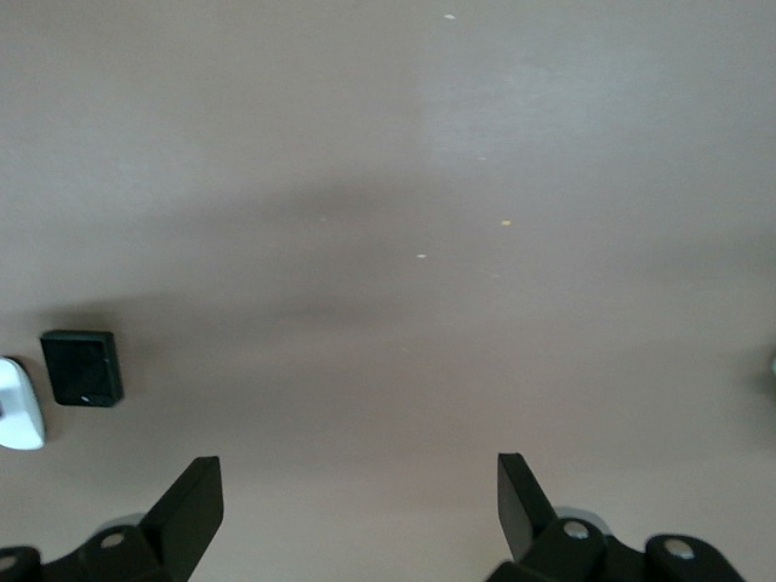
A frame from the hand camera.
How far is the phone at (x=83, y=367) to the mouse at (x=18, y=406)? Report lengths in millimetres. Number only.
106

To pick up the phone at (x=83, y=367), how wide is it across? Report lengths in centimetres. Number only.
7.6

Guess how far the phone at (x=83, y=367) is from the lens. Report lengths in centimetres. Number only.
49.1

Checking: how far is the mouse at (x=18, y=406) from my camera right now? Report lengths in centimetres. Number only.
51.8

